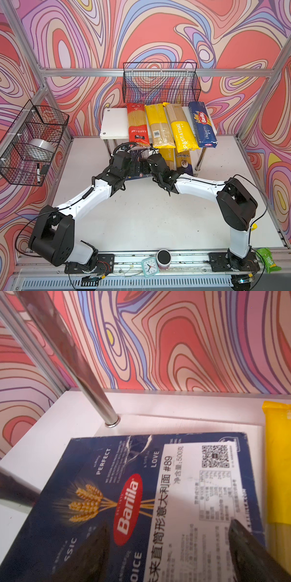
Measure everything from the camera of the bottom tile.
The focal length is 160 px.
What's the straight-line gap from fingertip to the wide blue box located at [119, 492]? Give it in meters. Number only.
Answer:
0.075
